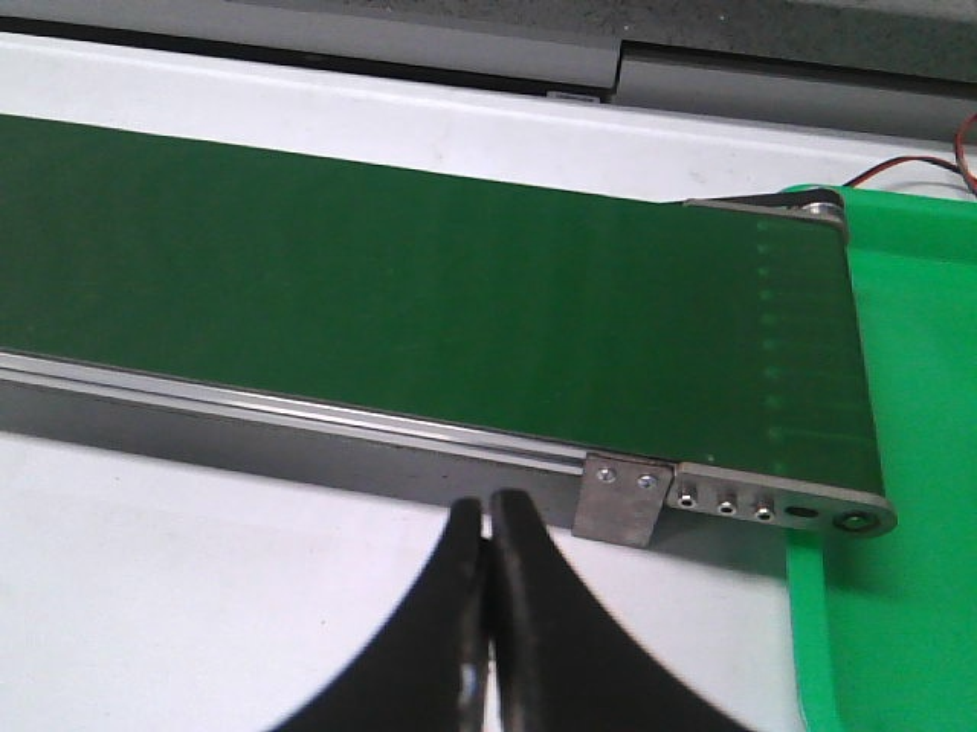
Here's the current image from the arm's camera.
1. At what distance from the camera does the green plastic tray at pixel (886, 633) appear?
31.3 centimeters
